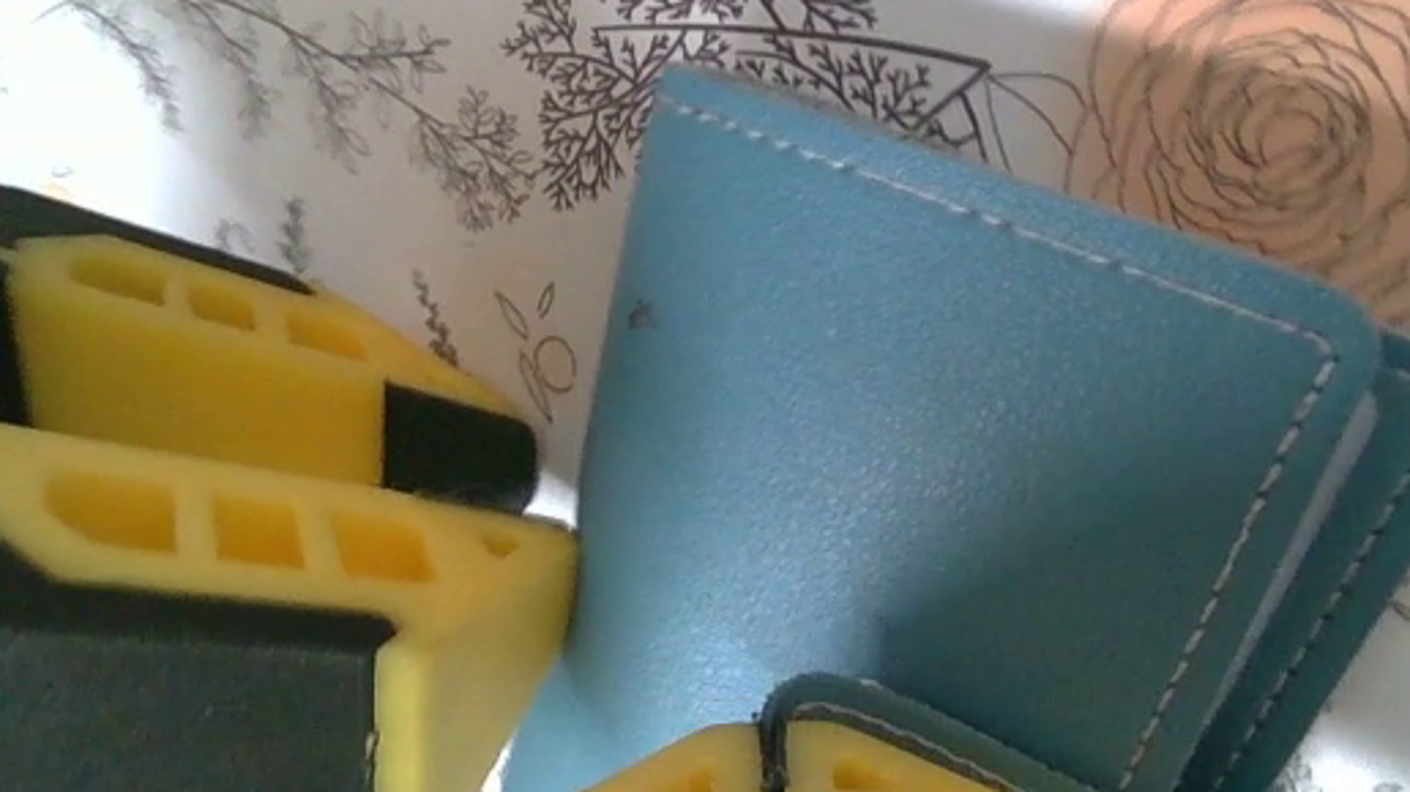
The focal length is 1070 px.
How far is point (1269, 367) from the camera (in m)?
0.075
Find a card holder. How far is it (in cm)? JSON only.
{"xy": [974, 441], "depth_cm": 8.8}
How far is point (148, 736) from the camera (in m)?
0.080
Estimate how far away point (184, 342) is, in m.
0.119
